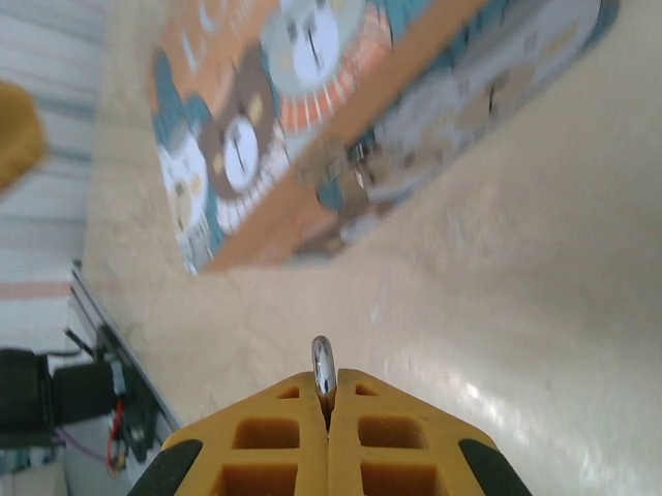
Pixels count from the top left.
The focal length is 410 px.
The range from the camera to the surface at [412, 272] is seven inches.
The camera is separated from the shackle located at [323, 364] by three inches.
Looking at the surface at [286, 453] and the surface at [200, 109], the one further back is the surface at [200, 109].
